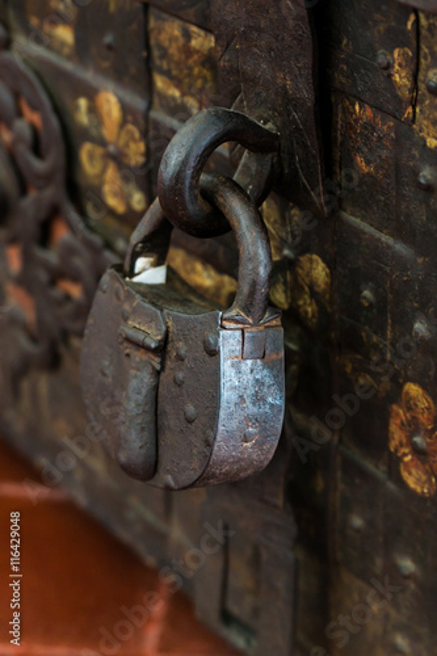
the padlock at (187, 358) width across - 94 mm.
required jaw opening for the metal ring at (196, 159) - 59 mm.
length estimate for the padlock at (187, 358) - 149 mm.
the padlock at (187, 358) z-depth - 826 mm.
camera-to-metal ring at (196, 159) distance - 789 mm.
